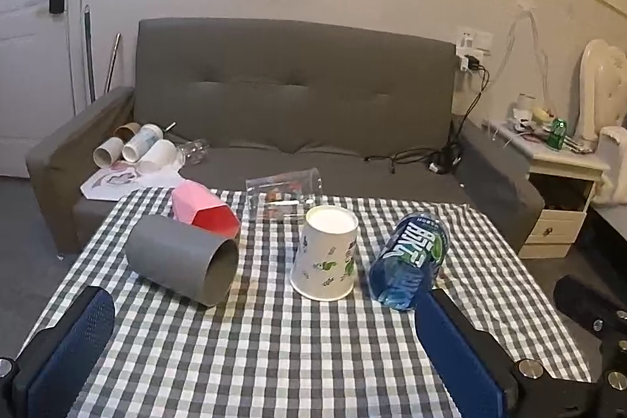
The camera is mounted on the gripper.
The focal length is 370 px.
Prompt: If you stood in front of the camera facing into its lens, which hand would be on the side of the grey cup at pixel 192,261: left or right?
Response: Right

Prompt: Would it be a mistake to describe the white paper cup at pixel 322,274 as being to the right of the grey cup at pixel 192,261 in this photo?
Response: No

